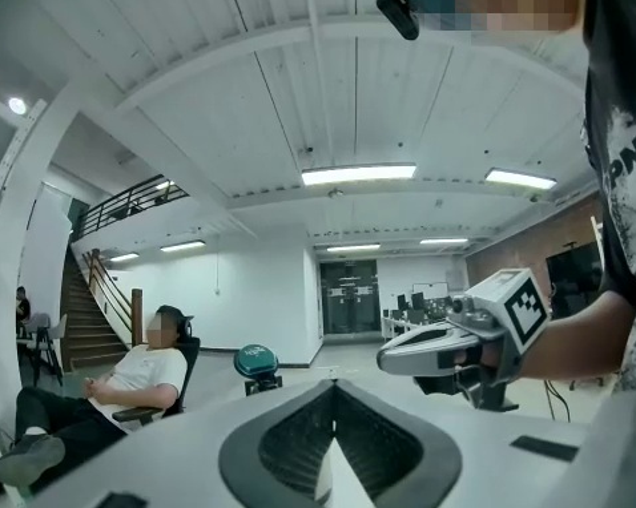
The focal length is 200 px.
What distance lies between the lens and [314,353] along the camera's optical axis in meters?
4.053

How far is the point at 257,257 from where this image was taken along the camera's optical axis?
4.164m

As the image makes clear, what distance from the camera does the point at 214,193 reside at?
2.772 m

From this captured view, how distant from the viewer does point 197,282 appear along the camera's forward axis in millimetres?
4197

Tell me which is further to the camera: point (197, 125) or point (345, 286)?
point (345, 286)

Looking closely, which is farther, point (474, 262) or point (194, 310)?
point (474, 262)

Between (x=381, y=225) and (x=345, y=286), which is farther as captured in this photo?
(x=345, y=286)

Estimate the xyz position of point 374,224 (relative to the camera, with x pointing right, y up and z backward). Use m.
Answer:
(1.226, 0.674, -4.297)

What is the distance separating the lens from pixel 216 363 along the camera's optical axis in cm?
330.9

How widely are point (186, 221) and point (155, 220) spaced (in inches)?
28.24

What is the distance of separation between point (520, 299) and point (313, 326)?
437.0 cm

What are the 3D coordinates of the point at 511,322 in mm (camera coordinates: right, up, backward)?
(185, -60, -135)

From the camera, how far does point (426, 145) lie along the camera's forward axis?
2.095 meters

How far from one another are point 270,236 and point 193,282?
2.098 metres

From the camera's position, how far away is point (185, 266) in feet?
14.239

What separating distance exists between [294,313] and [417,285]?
3021mm

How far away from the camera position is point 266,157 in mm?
2349

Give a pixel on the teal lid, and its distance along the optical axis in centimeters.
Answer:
[257, 359], 36.4 centimeters
